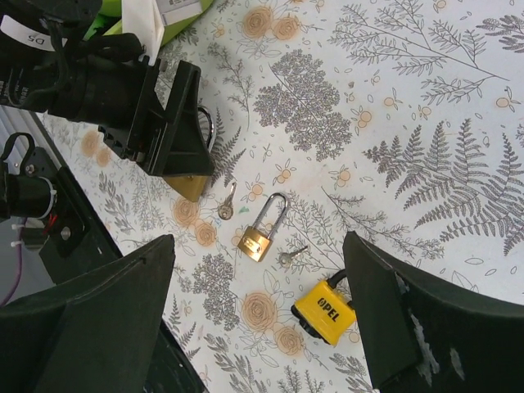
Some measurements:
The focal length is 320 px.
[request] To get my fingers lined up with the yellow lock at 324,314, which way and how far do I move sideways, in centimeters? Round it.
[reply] Right by 6 cm
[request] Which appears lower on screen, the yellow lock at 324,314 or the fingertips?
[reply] The yellow lock at 324,314
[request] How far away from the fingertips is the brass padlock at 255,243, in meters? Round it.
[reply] 0.18 m
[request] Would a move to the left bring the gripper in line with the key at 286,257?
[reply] No
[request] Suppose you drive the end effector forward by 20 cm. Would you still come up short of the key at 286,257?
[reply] No
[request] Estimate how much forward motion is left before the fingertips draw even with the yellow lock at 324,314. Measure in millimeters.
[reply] 21 mm
